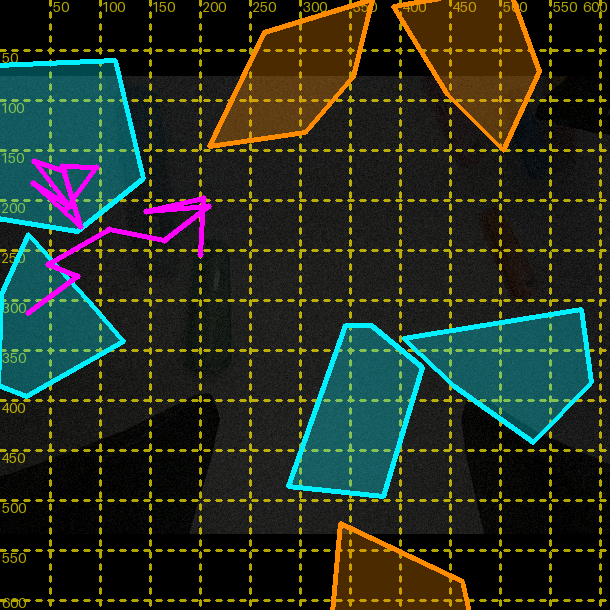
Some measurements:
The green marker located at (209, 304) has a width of 0.025 m.
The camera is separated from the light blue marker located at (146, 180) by 0.273 m.
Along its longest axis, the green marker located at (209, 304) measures 0.086 m.
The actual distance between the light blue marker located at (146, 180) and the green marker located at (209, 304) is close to 0.083 m.
